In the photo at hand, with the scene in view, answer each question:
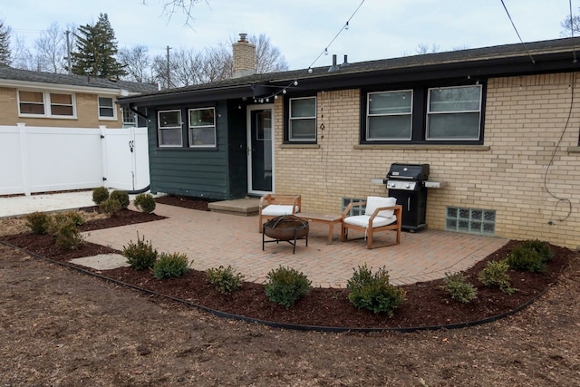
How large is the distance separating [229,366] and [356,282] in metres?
1.51

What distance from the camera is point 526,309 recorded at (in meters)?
4.03

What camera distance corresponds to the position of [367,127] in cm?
810

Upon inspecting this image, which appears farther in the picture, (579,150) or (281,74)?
(281,74)

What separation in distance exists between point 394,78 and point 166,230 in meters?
4.89

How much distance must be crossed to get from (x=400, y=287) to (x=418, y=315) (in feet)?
1.54

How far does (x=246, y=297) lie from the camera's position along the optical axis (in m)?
4.17

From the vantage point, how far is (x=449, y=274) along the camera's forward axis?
485cm

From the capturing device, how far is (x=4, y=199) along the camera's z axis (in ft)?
38.6

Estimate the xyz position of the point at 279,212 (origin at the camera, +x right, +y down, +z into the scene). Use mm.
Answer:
(-177, 323, 7098)

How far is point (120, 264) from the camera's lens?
219 inches

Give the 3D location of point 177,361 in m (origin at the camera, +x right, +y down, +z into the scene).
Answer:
(-0.84, 1.25, 3.12)

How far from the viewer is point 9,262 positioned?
5.86 metres

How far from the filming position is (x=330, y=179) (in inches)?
336

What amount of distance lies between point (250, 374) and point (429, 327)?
161 cm

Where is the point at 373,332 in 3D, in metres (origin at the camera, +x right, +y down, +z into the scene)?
(0.71, 1.17, 3.55)

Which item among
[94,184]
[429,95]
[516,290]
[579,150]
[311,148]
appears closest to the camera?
[516,290]

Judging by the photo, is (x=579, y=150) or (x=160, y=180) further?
(x=160, y=180)

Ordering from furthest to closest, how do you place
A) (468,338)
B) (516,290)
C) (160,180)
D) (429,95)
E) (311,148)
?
(160,180) > (311,148) > (429,95) > (516,290) > (468,338)

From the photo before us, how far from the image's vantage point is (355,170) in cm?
816

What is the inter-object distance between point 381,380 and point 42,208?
1003 centimetres

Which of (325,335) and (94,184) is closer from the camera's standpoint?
(325,335)

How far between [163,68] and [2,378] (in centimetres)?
3920
